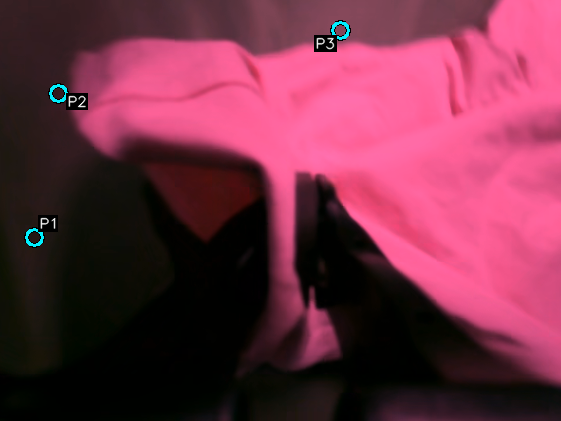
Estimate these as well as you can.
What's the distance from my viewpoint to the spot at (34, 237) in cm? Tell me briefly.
It's about 20.4 cm away.
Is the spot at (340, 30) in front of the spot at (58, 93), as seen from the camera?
No
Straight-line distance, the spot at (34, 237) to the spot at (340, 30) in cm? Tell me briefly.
Just about 27.7 cm.
